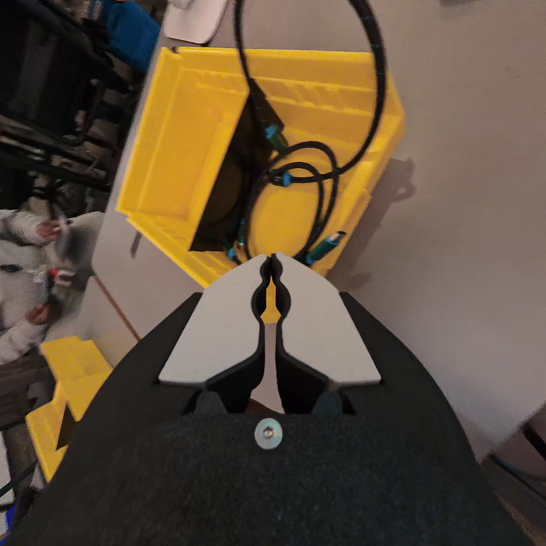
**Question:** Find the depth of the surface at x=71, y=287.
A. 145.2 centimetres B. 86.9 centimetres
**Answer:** B.

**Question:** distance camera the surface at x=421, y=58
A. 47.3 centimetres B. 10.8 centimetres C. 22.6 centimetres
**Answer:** C.

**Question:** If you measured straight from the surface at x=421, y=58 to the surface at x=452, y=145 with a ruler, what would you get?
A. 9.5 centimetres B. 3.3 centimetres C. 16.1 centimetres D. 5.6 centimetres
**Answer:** A.

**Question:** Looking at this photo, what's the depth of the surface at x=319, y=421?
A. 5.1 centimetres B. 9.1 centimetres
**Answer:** A.

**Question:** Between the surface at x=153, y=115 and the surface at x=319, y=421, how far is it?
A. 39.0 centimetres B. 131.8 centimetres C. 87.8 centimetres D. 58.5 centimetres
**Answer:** A.

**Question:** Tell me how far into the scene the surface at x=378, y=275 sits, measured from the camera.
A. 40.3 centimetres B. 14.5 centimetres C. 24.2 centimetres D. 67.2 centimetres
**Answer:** C.

